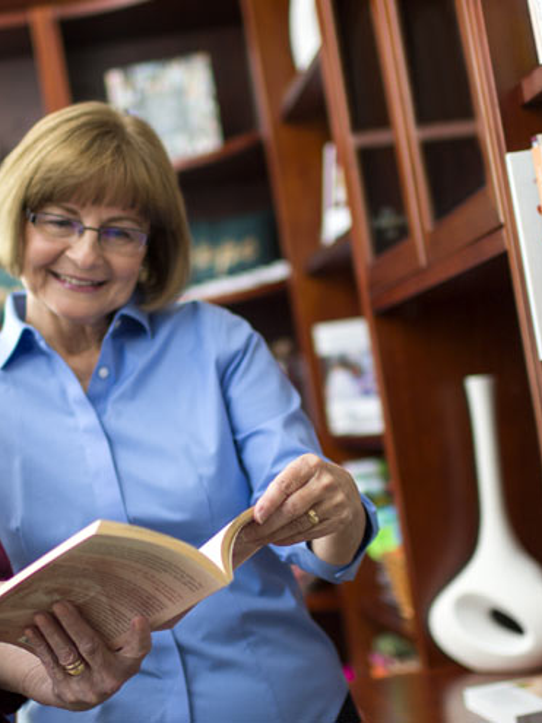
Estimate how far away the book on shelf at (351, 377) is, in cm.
271.3
